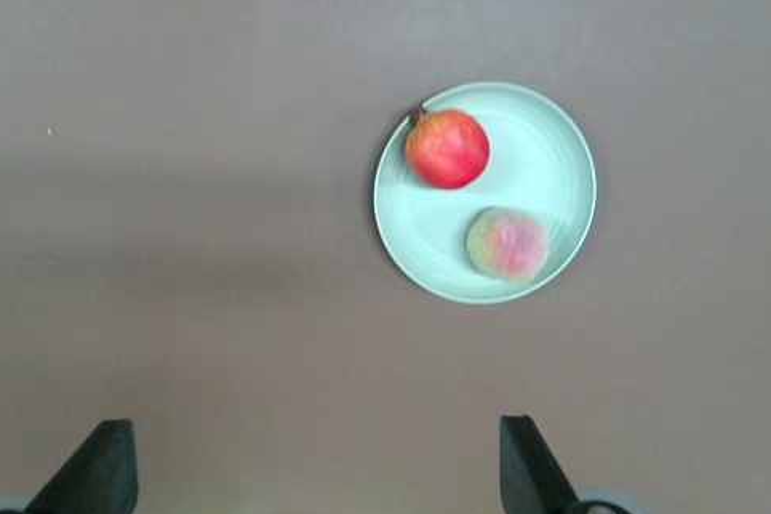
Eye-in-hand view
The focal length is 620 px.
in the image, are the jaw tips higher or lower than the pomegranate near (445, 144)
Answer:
Lower.
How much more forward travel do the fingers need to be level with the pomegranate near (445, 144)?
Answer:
412 millimeters.
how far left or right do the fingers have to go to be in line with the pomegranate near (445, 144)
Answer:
Right 94 millimeters.
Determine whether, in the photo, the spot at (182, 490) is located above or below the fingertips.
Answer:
Below.
